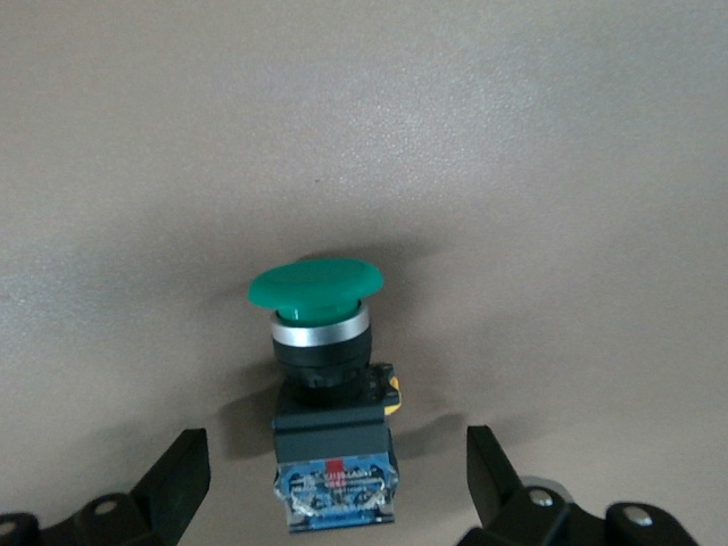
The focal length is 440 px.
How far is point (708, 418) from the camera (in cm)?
16.8
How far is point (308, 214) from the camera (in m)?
0.15
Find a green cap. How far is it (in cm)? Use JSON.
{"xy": [312, 292], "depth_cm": 13.2}
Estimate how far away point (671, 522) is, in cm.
9.4
